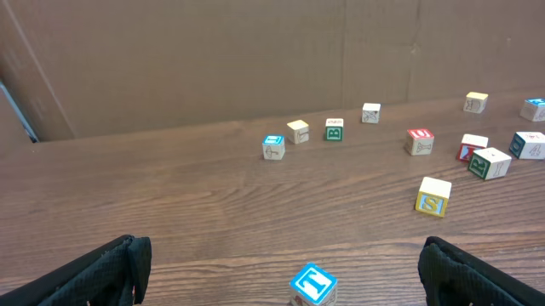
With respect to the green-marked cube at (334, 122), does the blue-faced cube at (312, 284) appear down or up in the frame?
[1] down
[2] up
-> 1
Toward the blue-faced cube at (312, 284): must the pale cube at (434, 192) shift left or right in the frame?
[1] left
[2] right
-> 1
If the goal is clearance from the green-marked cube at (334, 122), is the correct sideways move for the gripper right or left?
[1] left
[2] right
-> 1
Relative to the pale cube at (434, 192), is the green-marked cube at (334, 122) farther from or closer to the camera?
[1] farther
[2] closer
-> 1
